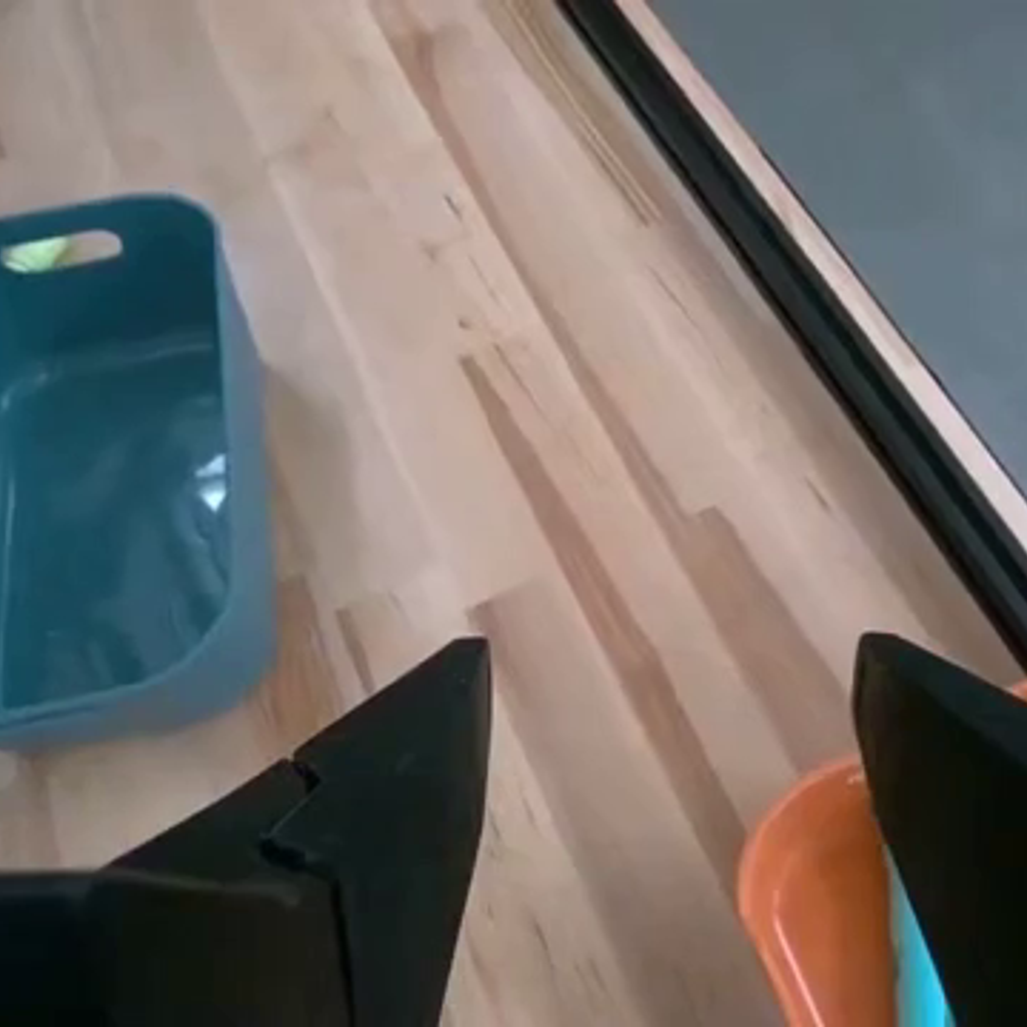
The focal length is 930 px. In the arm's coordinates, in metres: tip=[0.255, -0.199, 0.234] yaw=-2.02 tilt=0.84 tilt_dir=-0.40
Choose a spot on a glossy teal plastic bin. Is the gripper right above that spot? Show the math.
Glossy teal plastic bin: at (75, 560)
Spot straight below the gripper: (664, 888)
Gap right in the image ≈ -0.243 m
Gap up in the image ≈ 0.127 m
Image right, in the arm's axes = (cos(yaw), sin(yaw)) = (cos(-2.02), sin(-2.02)) = (-0.434, -0.901)
Image up, in the arm's axes = (-sin(yaw), cos(yaw)) = (0.901, -0.434)
Move = gap right × image right + gap up × image up = -0.243 × (-0.434, -0.901) + 0.127 × (0.901, -0.434) = (0.220, 0.164) m
Goal = tip + move = (0.255, -0.199) + (0.220, 0.164) = (0.475, -0.035) m
Length of the move = √(0.220² + 0.164²) = 0.274 m
Lined up (within 0.02 m)? 0.274 ≥ 0.02, so no
